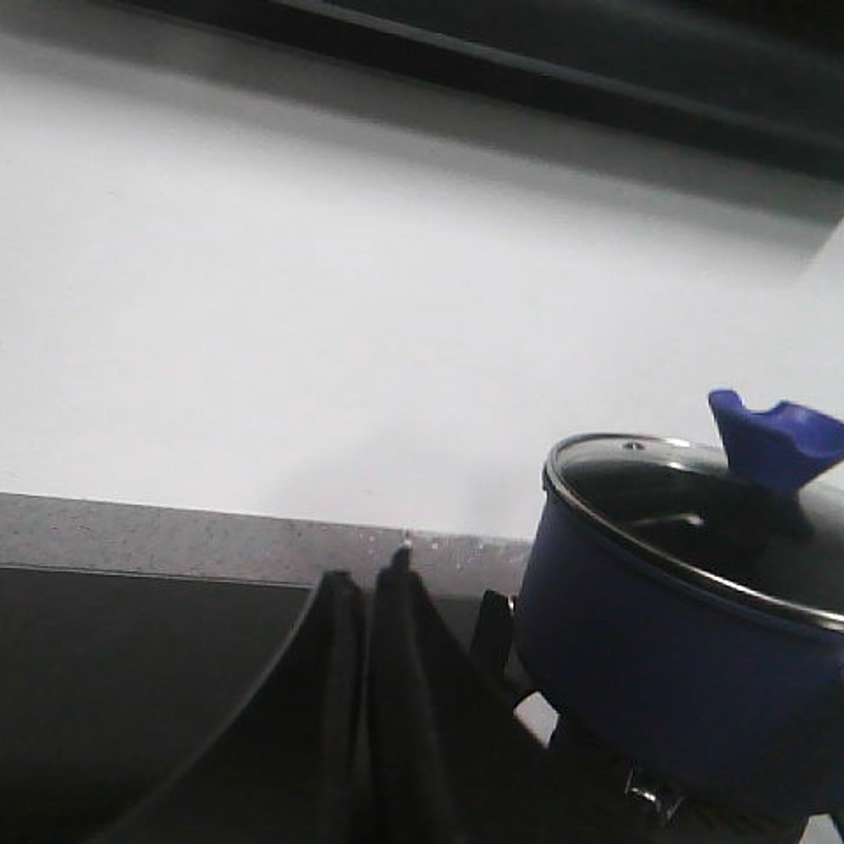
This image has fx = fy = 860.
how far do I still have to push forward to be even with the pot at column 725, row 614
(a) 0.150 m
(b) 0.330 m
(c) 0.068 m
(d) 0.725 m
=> a
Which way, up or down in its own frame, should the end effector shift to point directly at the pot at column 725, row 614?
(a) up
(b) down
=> b
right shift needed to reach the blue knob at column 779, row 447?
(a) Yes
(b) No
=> a
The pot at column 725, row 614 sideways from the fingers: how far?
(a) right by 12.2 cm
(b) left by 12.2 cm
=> a
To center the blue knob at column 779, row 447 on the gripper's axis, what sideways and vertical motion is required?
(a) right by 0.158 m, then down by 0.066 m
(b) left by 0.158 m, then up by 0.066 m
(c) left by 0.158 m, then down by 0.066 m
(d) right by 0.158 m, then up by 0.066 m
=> a
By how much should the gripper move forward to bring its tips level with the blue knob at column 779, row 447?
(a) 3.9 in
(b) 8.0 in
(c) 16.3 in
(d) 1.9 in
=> b
